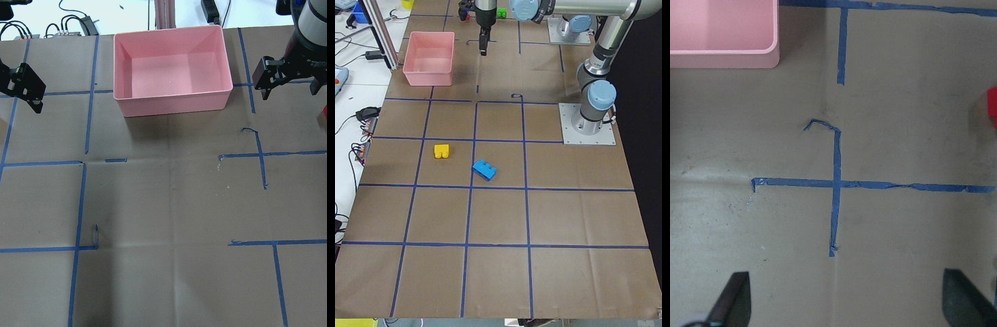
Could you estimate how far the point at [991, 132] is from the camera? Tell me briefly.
Around 44.4 cm.

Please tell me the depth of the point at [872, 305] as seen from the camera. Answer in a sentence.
It's 45.0 cm away.

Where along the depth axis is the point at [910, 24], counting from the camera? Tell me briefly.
Around 42.7 cm.

